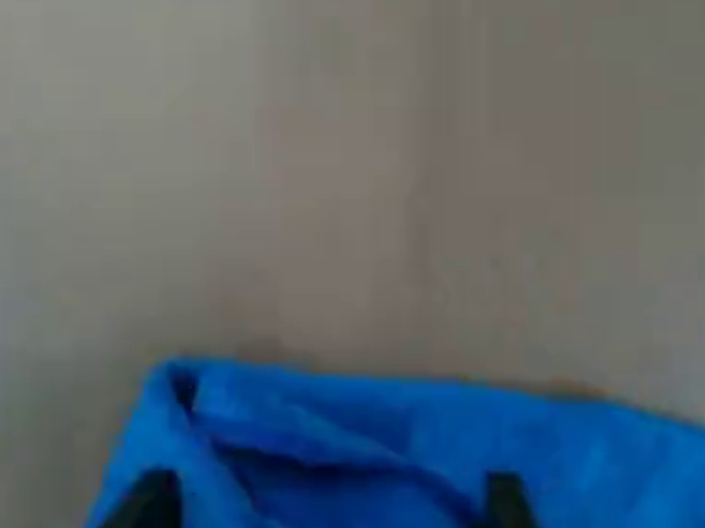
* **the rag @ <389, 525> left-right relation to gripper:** right
